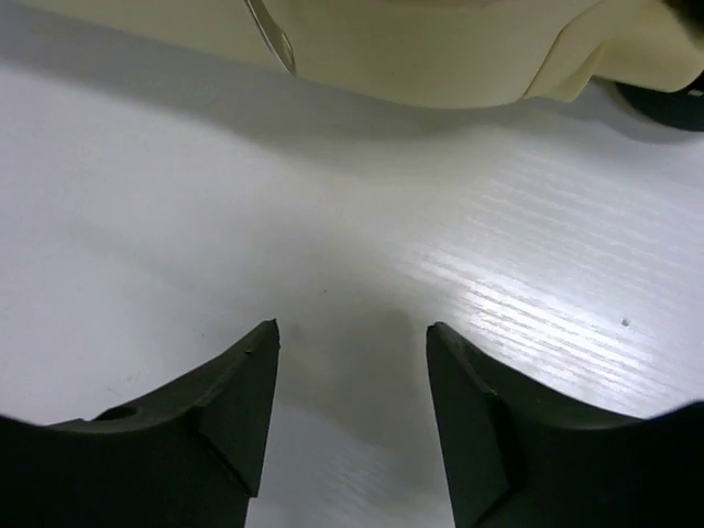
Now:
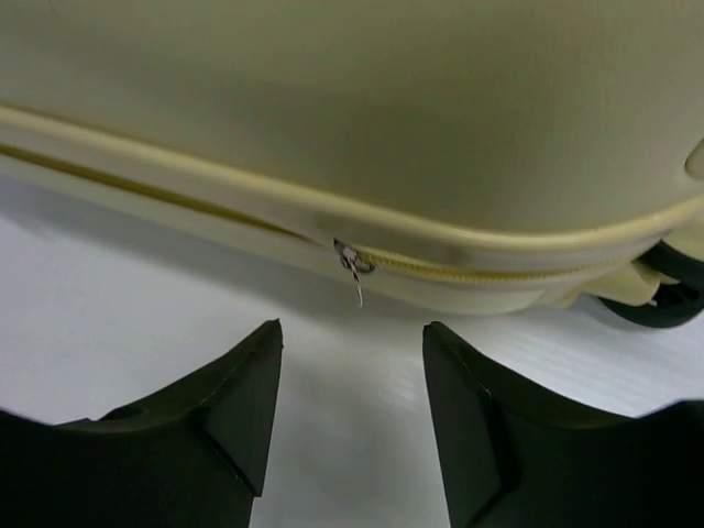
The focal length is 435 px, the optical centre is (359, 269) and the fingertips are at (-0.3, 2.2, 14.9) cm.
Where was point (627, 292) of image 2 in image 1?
[659, 66]
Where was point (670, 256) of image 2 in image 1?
out of view
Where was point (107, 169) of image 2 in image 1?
out of view
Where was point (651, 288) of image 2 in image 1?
[698, 58]
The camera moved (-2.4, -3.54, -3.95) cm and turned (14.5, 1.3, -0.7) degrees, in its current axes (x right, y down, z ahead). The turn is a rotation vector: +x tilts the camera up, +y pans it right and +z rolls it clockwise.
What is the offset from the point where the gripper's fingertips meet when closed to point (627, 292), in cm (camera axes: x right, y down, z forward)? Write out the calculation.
In image 1: (659, 66)
Lens distortion: small
With the camera's turn undone = (659, 66) rotated by (-14.5, -1.3, 0.7) degrees = (624, 193)
Parallax in y = 193 − 292 = -99 px
Pixels from centre = 193 − 269 = -76 px
Depth = (focal length × move down − pixels from centre × move ahead) ÷ parallax = (435 × (-3.54) − (-76) × (-3.95)) ÷ (-99) = (-1539.9 − 300.2) ÷ (-99) = -1840.1 ÷ (-99) = 18.6 cm
Right of the camera = (x − centre x) × depth ÷ focal length = (627 − 359) × 18.6 ÷ 435 = 11.5 cm
Down from the camera = (y − centre y) × depth ÷ focal length = (292 − 269) × 18.6 ÷ 435 = 1.0 cm
From the fingertips = (right, down, depth) − fingertips = (11.5, 1.0, 18.6) − (-0.3, 2.2, 14.9) = (11.8, -1.2, 3.7) cm
Between the fingers? no
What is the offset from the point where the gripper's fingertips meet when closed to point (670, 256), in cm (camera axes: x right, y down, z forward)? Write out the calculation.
In image 1: out of view, so can't triangulate
Estimated depth ≈ 17.4 cm
Right of the camera ≈ 12.6 cm
Down from the camera ≈ -0.5 cm
From the fingertips = (right, down, depth) − fingertips = (12.6, -0.5, 17.4) − (-0.3, 2.2, 14.9) = (12.9, -2.7, 2.5) cm
Between the fingers? no
